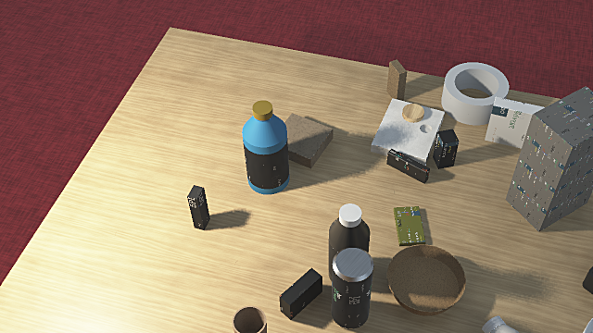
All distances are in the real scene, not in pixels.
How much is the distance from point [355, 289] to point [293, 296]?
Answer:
Approximately 110 mm
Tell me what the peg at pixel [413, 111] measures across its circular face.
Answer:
Approximately 37 mm
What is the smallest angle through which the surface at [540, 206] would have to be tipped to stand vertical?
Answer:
Approximately 0°
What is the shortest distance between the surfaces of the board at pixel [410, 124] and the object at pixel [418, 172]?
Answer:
Approximately 7 mm
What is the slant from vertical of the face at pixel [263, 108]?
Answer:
Approximately 89°
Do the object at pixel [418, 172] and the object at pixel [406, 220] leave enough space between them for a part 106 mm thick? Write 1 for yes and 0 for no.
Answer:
0
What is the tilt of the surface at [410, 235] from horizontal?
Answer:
Approximately 0°
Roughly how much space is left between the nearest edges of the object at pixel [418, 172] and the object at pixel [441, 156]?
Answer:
Approximately 29 mm
